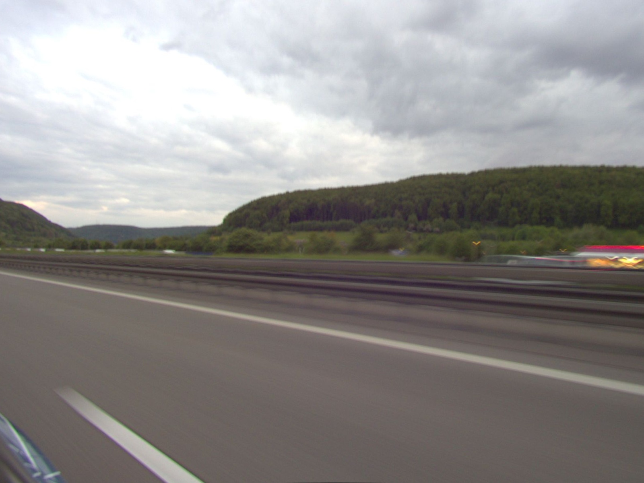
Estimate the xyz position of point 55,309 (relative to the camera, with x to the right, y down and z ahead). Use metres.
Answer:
(-6.74, 1.68, 10.47)

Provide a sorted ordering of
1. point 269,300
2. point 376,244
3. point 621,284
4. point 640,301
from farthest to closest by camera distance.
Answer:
point 376,244 > point 269,300 > point 640,301 > point 621,284

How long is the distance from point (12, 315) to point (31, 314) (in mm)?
377

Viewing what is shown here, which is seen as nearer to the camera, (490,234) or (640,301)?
(640,301)

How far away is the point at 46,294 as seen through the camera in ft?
47.1

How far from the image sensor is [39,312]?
33.9ft

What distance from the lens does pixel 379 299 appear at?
310 inches

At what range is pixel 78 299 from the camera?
1296 centimetres

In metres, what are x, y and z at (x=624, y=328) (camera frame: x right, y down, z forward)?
(4.01, 1.12, 5.16)

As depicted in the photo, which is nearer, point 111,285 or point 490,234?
point 111,285

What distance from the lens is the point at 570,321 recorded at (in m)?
5.61

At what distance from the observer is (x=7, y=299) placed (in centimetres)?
1300

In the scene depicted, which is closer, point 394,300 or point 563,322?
point 563,322

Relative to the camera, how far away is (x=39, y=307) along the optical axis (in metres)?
11.1

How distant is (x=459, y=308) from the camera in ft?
22.0

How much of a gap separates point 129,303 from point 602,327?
1149 cm

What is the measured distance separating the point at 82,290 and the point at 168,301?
5.73 metres

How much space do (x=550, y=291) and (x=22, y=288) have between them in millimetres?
19144

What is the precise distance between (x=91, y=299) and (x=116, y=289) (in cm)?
363

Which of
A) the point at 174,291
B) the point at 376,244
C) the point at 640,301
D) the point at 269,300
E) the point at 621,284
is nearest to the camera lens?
the point at 621,284

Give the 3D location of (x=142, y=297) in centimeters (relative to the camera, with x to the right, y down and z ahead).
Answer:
(-585, 177, 1337)

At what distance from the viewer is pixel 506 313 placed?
20.1 ft

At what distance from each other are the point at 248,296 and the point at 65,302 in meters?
5.19
